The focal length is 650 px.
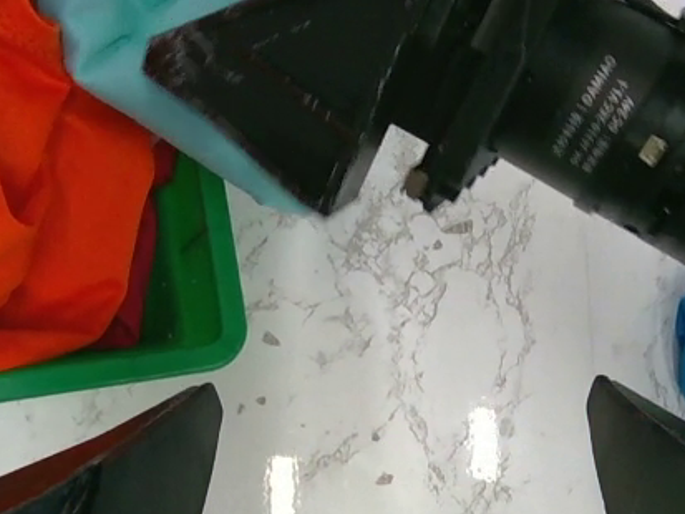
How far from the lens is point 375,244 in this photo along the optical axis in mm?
399

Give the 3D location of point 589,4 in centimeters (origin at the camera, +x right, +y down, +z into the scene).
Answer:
(6.7, -6.8, 17.5)

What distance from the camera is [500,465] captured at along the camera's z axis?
0.398 m

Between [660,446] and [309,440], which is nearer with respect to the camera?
[660,446]

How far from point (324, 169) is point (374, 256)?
0.224 m

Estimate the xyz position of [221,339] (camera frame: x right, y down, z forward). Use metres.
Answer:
(-0.052, 0.036, 0.286)

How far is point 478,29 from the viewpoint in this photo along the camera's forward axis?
0.175 m

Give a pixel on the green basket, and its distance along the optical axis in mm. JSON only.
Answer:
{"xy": [199, 337], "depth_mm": 304}

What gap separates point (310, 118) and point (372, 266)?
8.83 inches

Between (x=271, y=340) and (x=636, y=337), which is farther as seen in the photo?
(x=636, y=337)

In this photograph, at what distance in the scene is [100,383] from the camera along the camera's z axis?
0.870 feet

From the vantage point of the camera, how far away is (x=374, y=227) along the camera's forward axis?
0.402 metres

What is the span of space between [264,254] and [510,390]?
0.182 m

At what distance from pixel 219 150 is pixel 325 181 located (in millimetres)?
75

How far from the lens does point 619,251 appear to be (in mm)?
483

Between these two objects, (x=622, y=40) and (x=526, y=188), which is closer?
(x=622, y=40)

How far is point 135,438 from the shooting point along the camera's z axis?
0.353 feet

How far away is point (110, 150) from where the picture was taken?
27.8cm
